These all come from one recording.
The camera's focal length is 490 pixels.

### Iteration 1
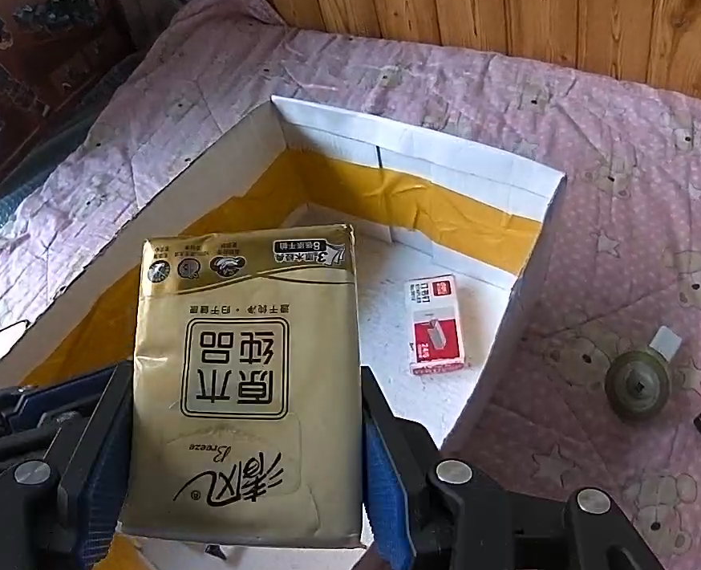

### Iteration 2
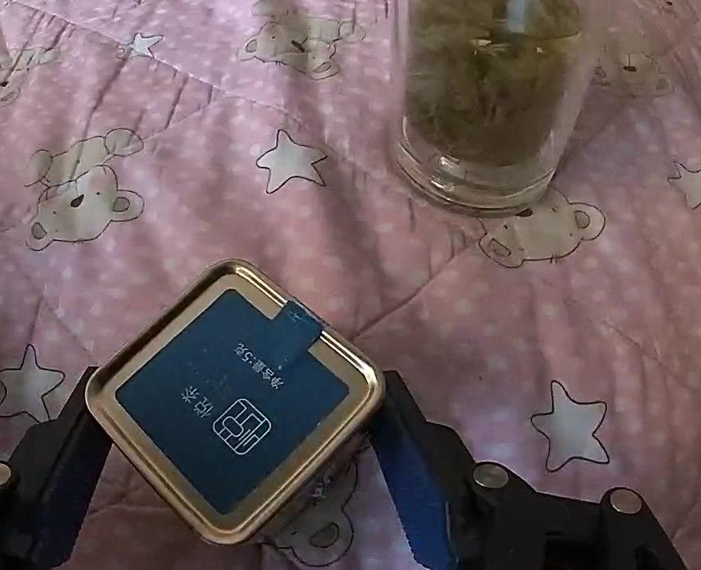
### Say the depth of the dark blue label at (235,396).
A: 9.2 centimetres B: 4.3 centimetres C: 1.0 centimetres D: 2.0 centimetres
A

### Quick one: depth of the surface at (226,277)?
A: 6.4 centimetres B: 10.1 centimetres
B

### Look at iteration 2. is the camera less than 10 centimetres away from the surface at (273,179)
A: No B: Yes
A

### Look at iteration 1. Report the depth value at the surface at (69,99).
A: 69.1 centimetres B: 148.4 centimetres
A

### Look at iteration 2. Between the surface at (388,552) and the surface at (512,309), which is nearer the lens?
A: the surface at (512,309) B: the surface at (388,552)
B

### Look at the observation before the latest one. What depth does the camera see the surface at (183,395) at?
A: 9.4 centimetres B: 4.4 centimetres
A

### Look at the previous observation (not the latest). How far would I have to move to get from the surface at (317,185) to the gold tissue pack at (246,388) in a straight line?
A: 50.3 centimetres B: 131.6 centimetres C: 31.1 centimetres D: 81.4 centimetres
C

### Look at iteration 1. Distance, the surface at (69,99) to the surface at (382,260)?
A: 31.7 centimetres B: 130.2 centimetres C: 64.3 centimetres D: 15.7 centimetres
C

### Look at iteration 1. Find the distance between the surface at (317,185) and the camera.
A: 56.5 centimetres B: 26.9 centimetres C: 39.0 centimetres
C

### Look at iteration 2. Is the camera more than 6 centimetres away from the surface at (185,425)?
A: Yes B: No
A

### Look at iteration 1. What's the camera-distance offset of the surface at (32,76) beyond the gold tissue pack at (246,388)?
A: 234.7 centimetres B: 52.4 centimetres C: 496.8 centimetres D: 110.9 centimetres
B

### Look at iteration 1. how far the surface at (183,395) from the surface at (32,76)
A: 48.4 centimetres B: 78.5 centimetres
B

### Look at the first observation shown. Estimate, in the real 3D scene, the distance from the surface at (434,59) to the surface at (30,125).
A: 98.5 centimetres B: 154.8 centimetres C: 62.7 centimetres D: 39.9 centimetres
C

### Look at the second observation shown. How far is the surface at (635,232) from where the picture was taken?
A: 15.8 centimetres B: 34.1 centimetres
A

